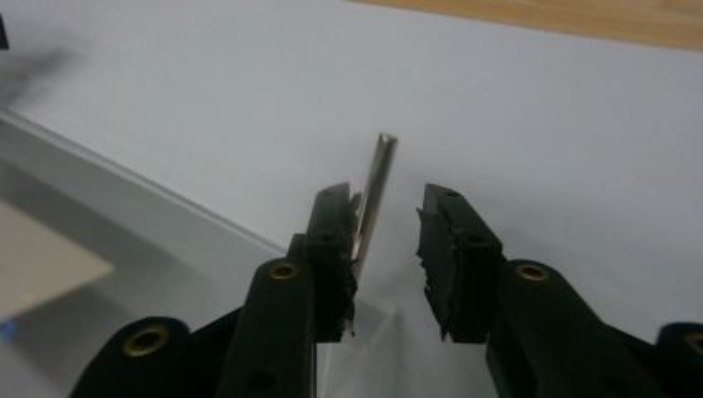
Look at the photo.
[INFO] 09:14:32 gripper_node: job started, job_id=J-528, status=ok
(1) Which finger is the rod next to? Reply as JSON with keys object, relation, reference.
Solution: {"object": "rod", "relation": "next to", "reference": "left gripper finger"}
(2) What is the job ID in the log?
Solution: J-528
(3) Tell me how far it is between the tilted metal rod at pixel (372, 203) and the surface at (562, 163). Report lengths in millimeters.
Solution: They're about 85 mm apart.
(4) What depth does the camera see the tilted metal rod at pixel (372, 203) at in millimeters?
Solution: About 165 mm.
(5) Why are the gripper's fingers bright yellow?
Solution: They're black, not yellow.
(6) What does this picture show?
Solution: Two worn black gripper fingers reach over a white surface, with a thin shiny metal rod close to the left one and a strip of wood at the top.
